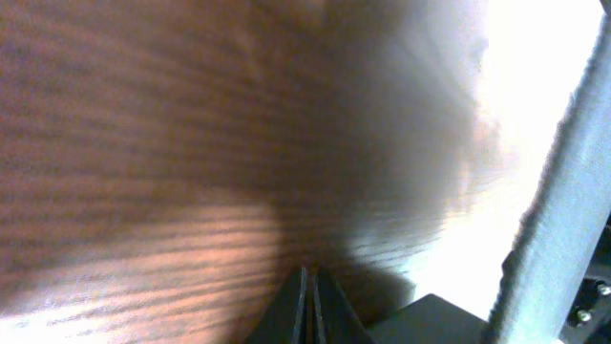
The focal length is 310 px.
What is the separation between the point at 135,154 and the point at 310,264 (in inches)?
3.91

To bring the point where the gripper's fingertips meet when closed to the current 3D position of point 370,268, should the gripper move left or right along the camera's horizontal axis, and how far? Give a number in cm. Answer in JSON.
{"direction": "right", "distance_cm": 4.2}

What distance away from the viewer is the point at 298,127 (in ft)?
0.430

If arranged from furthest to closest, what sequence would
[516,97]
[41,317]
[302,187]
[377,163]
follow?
[516,97] > [377,163] > [302,187] > [41,317]

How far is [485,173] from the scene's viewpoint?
0.335 metres

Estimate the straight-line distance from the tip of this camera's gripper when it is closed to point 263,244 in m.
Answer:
0.040

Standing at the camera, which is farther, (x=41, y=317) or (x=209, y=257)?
(x=209, y=257)

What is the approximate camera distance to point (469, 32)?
0.750 feet

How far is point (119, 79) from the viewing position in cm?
8.2

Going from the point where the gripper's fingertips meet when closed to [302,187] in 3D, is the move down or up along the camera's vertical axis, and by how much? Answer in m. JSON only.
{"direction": "up", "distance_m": 0.027}

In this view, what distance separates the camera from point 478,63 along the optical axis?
10.05 inches

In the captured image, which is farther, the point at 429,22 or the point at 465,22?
the point at 465,22

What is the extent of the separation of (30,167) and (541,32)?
494 millimetres

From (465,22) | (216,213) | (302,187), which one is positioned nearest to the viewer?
(216,213)

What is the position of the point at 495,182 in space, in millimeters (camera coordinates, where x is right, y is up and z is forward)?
(227, -11, 372)

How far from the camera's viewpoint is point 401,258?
0.755ft

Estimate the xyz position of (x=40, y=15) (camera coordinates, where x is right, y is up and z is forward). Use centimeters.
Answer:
(-6.0, 3.5, 6.9)

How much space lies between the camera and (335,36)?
134 mm

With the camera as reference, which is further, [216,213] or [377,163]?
[377,163]

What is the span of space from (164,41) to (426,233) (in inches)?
9.13

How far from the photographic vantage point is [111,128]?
0.273 ft

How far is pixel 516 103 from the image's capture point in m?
0.362

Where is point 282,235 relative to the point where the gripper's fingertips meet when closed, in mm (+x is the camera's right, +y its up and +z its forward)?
(-11, 6, 43)

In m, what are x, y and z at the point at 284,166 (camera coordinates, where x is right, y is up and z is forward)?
(-0.010, 0.003, 0.130)

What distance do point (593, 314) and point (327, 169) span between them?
0.664 ft

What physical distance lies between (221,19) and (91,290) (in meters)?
0.090

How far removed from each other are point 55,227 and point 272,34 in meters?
0.089
